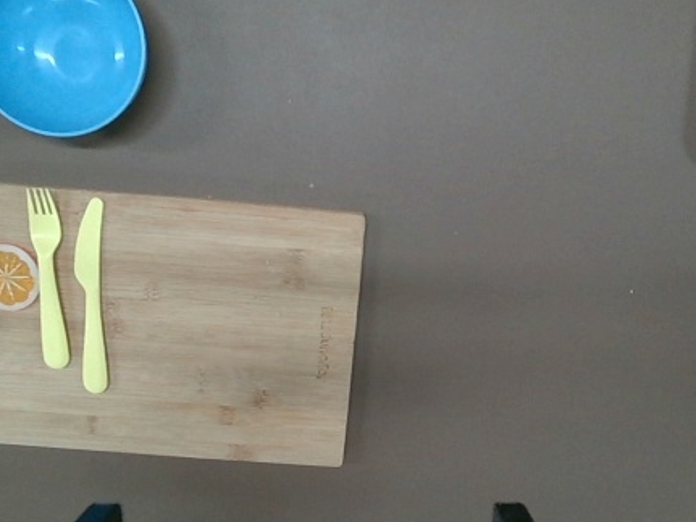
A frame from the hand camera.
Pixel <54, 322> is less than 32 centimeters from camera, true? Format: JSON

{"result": false}

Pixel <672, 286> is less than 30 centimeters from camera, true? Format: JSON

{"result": false}

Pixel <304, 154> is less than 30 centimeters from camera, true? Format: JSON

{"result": false}

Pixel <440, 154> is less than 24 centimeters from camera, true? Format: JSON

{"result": false}

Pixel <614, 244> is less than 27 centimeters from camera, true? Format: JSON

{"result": false}

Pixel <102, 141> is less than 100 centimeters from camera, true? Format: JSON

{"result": true}

